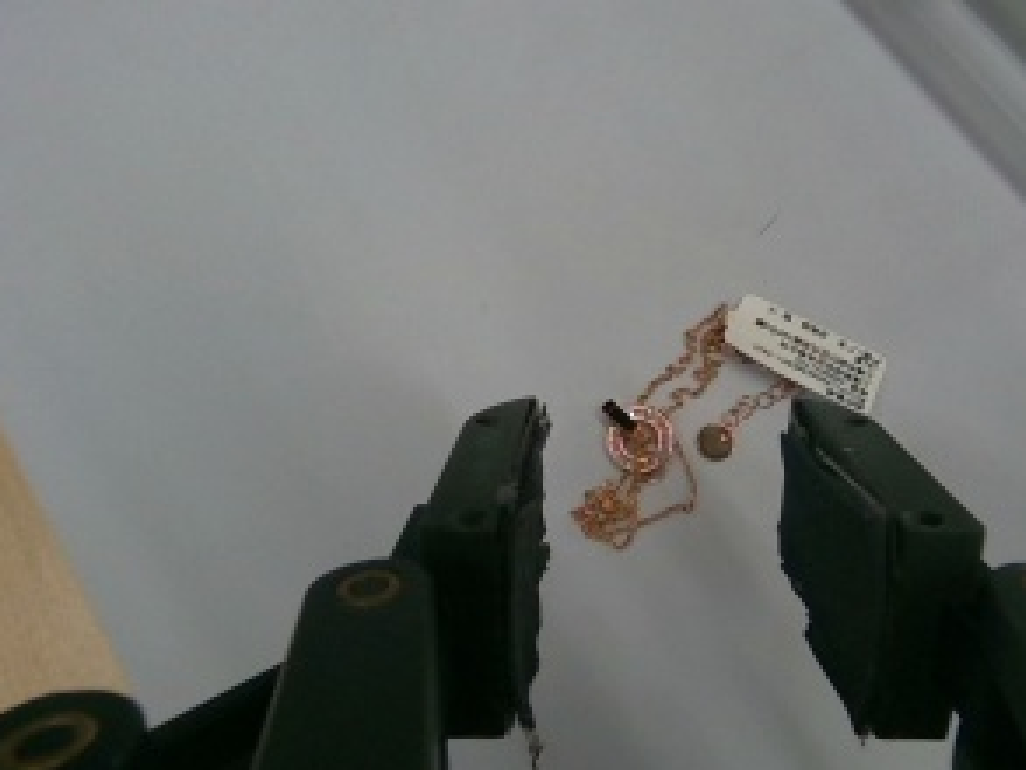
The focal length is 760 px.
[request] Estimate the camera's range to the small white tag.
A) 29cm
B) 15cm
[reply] B
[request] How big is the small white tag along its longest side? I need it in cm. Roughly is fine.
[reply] 3cm.
